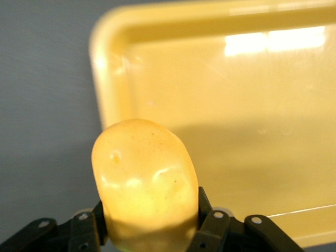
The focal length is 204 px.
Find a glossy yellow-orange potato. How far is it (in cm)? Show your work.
Position in the image: (144, 178)
Edge pixels: (96, 185), (198, 185)
Size in pixels = 198 - 96 = 102 px
Physical size ≈ 6.2 cm
Distance = focal length · physical size / size in pixels = 204 · 6.2 / 102 = 12.4 cm
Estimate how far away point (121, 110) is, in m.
0.196
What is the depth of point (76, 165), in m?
0.220
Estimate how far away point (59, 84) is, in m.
0.207
